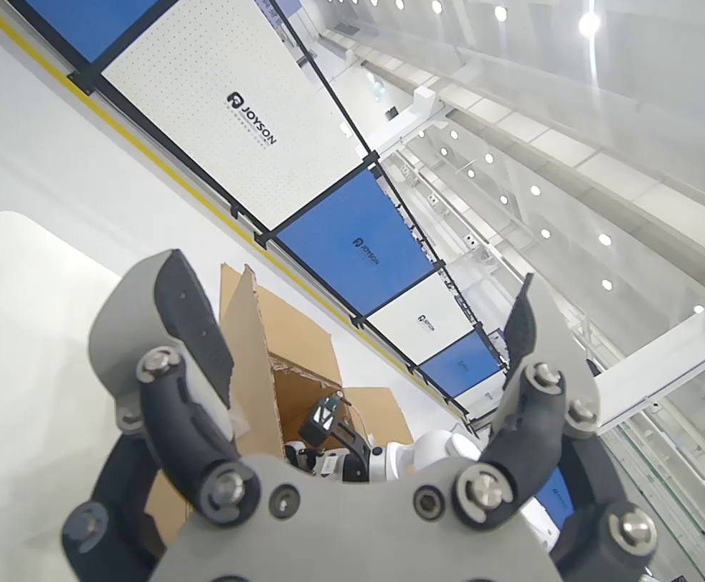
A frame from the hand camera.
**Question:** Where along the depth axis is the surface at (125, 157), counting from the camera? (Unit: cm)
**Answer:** About 181.5 cm.

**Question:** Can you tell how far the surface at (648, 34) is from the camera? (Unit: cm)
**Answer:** Estimated at 508.0 cm.

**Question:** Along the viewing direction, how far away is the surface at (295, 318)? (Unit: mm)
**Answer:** Looks like 628 mm.

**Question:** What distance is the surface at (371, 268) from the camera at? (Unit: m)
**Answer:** Close to 3.356 m.

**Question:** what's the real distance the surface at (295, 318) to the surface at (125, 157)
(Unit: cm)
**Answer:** ~183.9 cm

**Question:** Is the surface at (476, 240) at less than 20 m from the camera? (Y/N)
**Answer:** Y

